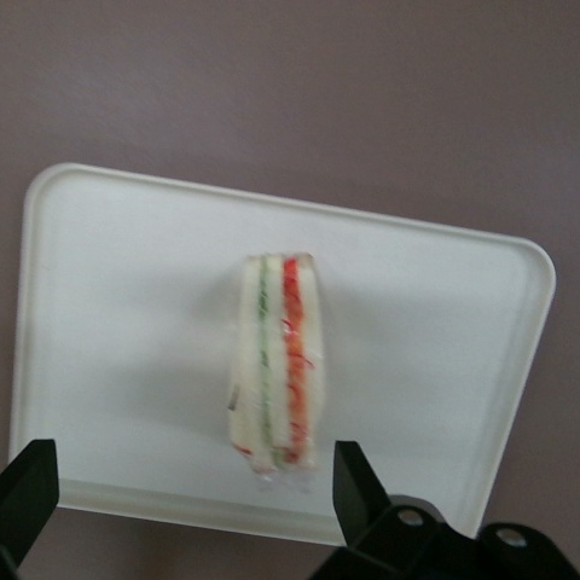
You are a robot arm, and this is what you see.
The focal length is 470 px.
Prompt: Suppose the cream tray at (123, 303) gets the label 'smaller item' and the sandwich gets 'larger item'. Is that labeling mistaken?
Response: yes

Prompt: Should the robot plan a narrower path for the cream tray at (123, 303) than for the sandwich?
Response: no

